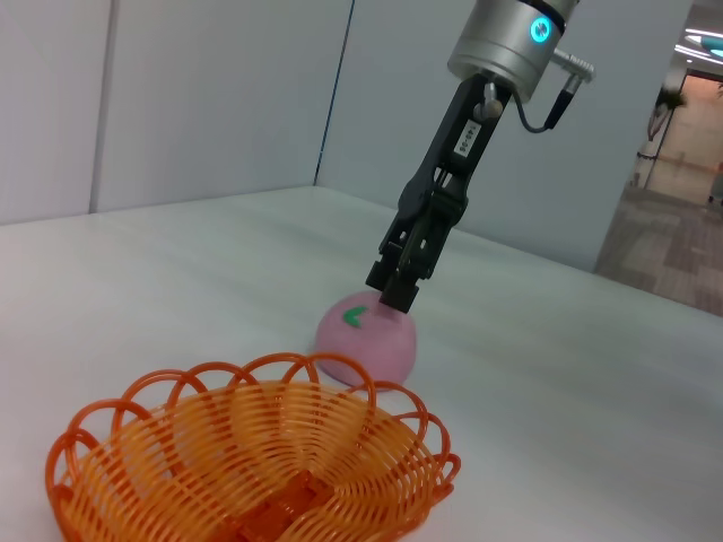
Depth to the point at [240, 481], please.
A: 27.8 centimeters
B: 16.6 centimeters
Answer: A
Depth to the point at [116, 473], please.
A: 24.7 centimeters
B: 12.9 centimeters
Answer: A
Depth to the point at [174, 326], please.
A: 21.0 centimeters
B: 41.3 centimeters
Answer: B
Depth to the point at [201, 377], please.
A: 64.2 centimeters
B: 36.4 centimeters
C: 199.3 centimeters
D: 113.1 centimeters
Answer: B
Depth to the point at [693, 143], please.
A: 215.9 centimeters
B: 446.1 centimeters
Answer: A
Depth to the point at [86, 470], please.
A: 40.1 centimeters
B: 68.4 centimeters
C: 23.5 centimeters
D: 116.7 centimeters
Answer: C
